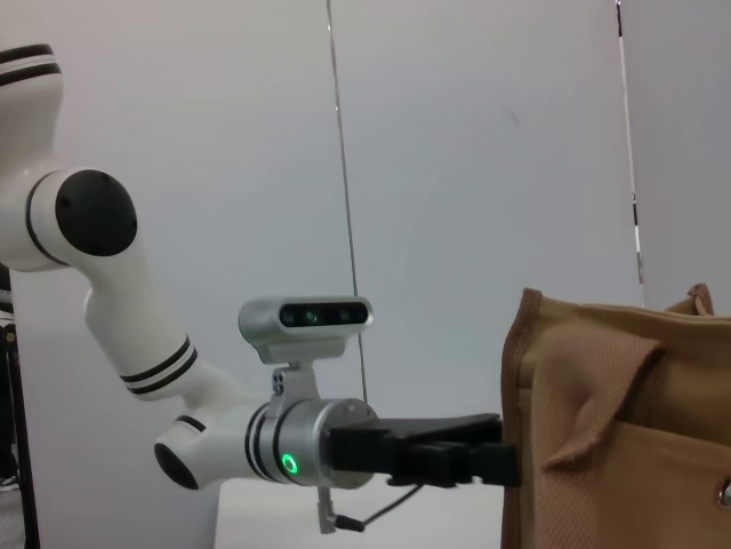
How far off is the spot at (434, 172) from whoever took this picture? 91.4cm.
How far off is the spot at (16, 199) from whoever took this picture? 49.7cm.
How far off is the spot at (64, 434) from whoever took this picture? 81.3cm.
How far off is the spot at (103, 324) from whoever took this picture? 54.1cm.
